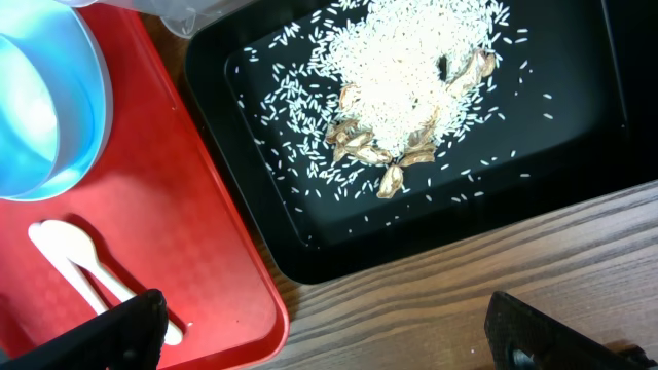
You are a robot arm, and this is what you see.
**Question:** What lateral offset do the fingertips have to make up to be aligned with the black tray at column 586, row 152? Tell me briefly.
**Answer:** From here, 0.180 meters to the right.

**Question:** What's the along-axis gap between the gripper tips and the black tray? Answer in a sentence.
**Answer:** The black tray is 0.147 meters ahead.

